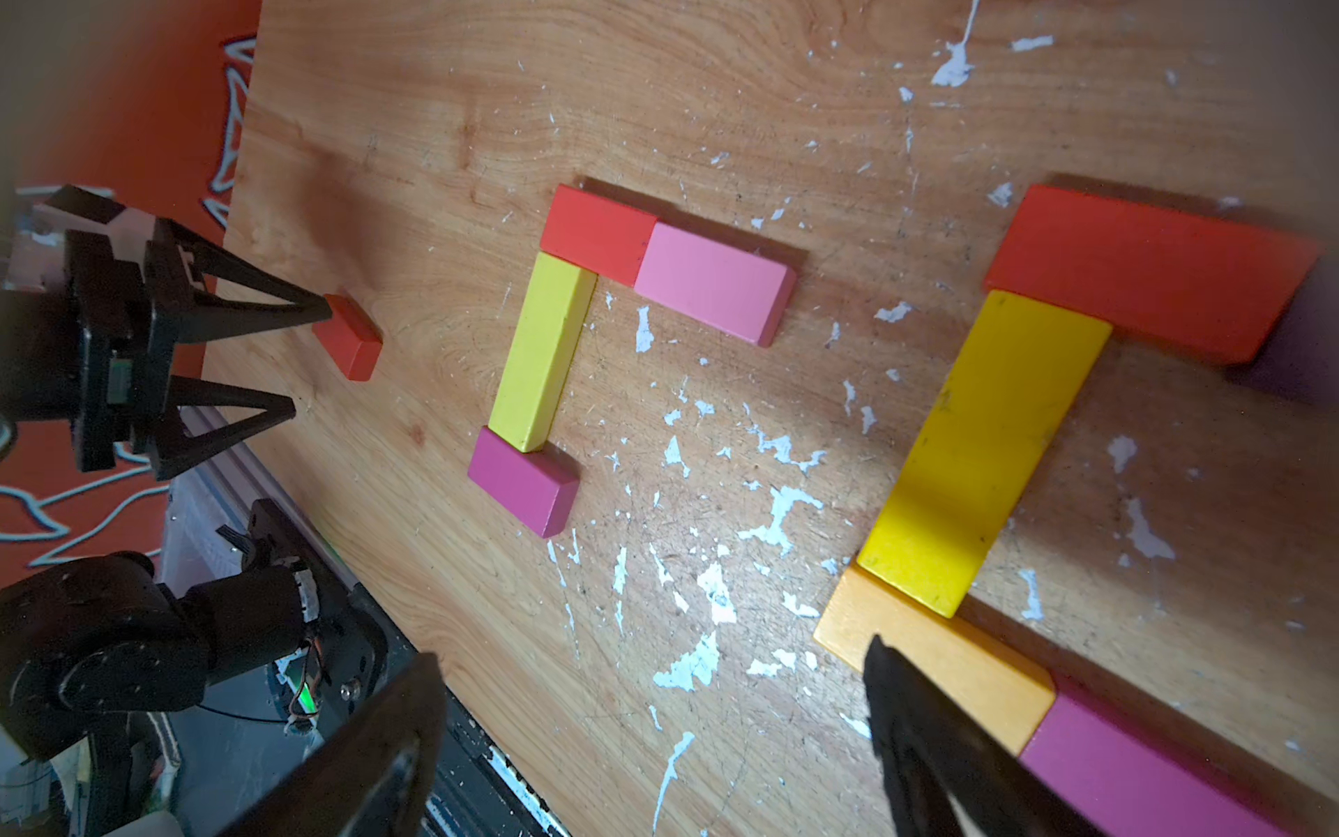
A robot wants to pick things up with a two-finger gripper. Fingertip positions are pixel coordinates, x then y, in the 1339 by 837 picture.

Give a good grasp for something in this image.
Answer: [[616, 317], [623, 176]]

